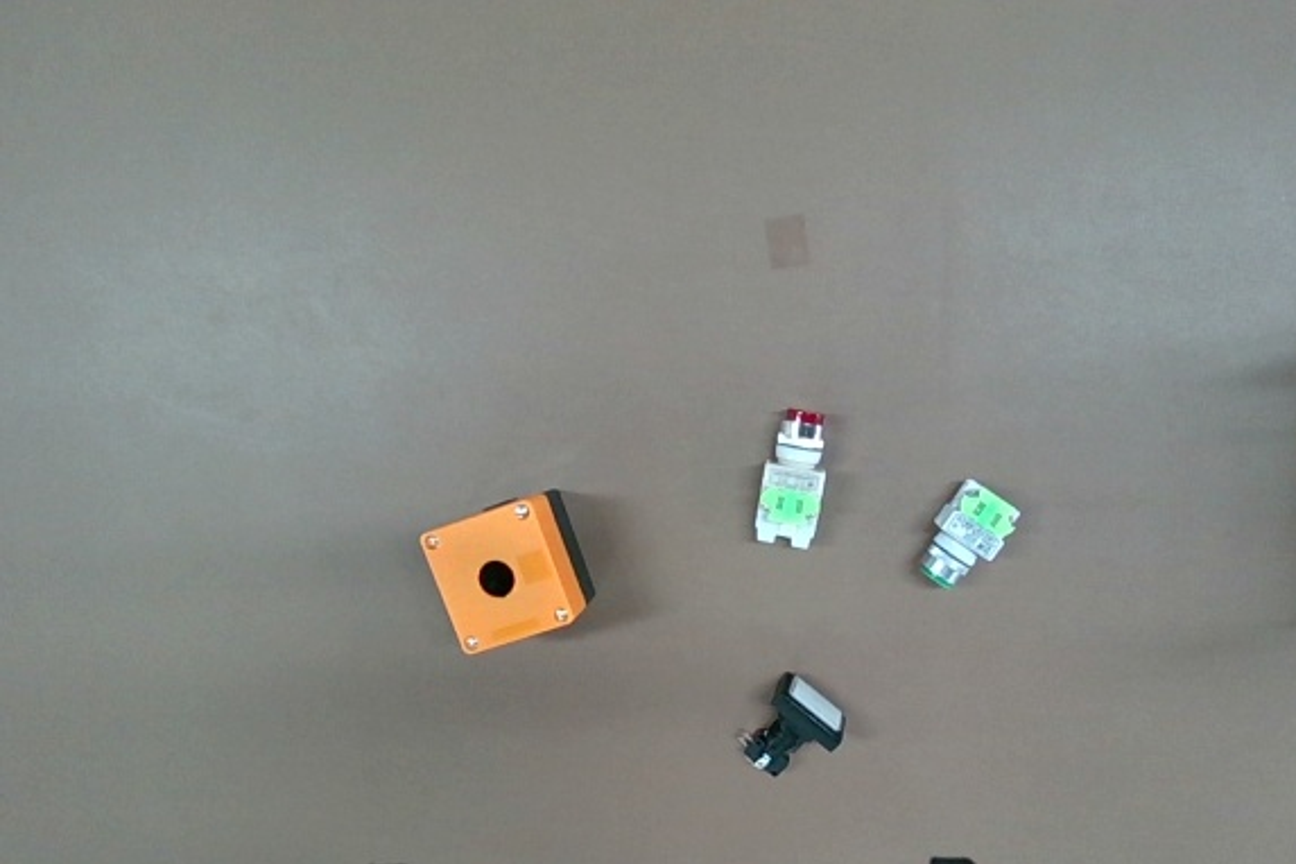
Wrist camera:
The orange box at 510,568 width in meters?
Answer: That'd be about 0.087 m.
